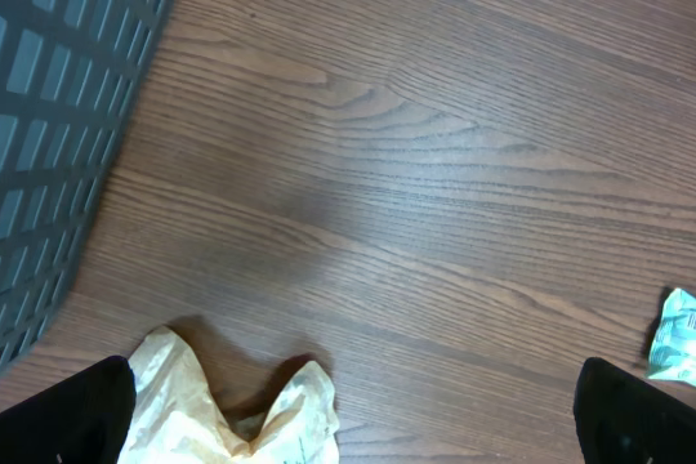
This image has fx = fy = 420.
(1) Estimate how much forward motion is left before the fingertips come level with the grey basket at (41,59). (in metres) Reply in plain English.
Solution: The forward distance from the fingertips along the gripper's pointing direction to the grey basket at (41,59) is 0.127 metres.
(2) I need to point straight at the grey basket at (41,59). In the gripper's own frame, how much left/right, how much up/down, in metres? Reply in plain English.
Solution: The alignment correction needed for the grey basket at (41,59) in the tool frame is 0.136 metres to the left and 0.060 metres up.
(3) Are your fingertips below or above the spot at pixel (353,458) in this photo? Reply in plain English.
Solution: The fingertips appear above the spot at pixel (353,458) in the photo.
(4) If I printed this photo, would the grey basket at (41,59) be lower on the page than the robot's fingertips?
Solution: No.
